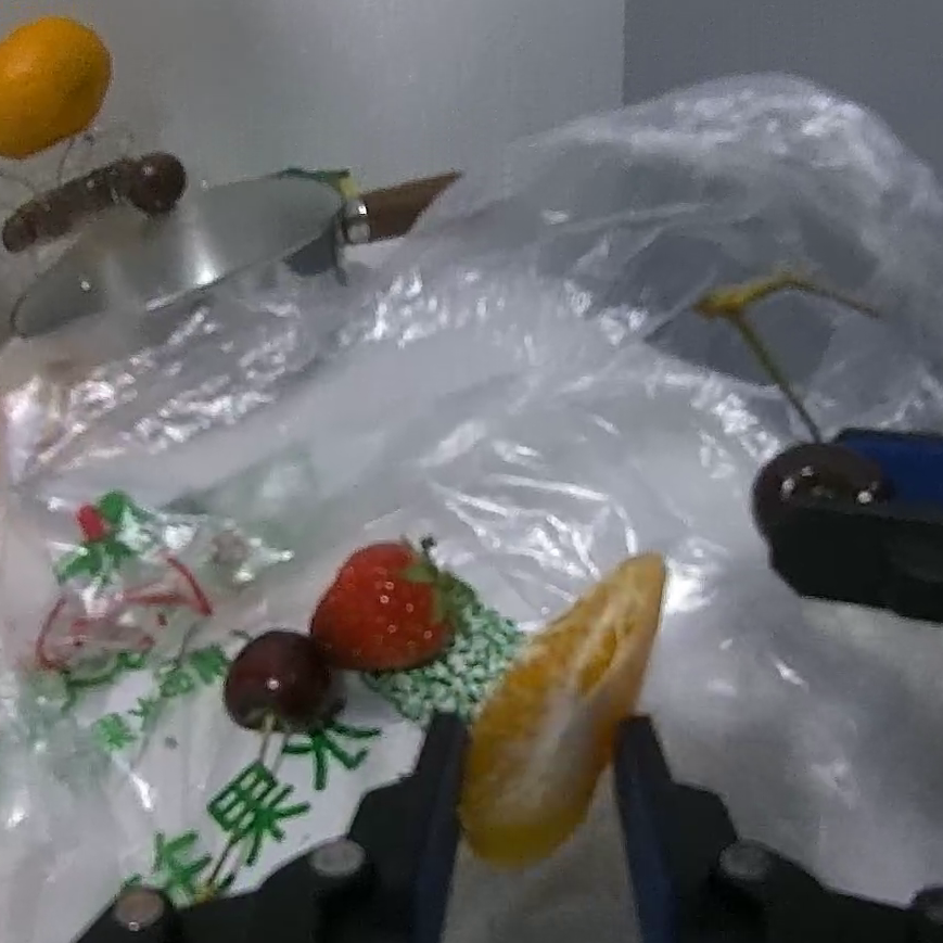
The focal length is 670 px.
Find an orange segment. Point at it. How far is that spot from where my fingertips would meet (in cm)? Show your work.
Where the fingertips would meet: at (535, 744), depth ~ 13.1 cm
Orange segment: at (544, 729), depth ~ 11.1 cm
Ahead = object depth - fingertip depth = 11.1 - 13.1 = -2.0 cm
Right of the fingertips ~ 0.2 cm
Down from the fingertips ~ -0.8 cm
Straight-line distance = sqrt(ahead**2 + right**2 + down**2) = sqrt((-2.0)**2 + 0.2**2 + (-0.8)**2) = 2.2 cm
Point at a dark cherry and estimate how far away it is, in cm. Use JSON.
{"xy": [279, 680], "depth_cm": 15.0}
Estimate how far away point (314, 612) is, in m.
0.17
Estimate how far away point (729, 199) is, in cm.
12.7
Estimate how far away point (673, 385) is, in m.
0.18
